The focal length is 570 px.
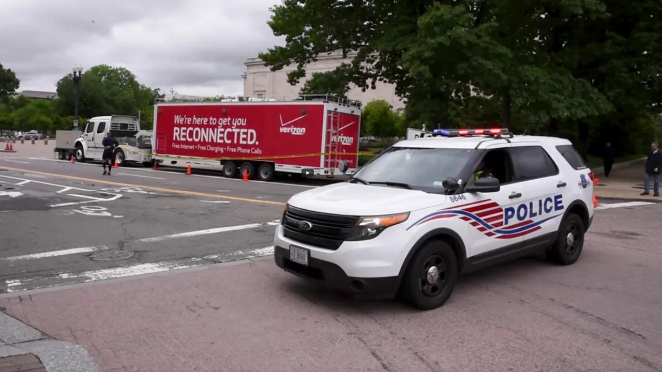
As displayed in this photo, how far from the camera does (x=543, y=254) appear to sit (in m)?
8.57

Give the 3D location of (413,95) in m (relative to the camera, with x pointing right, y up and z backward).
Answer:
(3.50, 3.83, -24.36)

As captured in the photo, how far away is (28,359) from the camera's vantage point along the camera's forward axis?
4.56m

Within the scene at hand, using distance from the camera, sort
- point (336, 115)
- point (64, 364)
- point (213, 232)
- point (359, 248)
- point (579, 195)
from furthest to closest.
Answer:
point (336, 115) → point (213, 232) → point (579, 195) → point (359, 248) → point (64, 364)

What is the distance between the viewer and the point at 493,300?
6.30 meters

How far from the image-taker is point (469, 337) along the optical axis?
5.15 metres

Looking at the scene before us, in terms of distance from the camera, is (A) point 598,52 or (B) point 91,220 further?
(A) point 598,52

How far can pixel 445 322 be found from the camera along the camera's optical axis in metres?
5.54

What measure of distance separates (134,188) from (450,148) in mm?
13134

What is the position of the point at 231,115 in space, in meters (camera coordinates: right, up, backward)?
(-4.11, 2.89, -23.69)

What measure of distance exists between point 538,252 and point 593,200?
1.94 m

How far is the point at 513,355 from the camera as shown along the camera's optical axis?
475 cm

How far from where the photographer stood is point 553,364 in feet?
15.0

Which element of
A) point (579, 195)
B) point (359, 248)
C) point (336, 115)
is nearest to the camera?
point (359, 248)

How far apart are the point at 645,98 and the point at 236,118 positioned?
17.4 metres

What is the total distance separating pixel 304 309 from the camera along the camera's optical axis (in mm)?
5910

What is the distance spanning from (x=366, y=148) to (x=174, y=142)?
31576 millimetres

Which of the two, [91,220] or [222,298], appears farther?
[91,220]

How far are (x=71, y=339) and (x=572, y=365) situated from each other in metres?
4.22

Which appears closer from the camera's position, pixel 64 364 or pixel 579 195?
pixel 64 364

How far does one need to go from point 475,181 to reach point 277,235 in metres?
2.28

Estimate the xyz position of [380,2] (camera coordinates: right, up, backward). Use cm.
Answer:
(215, 794, -2477)

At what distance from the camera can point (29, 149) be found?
51.1m
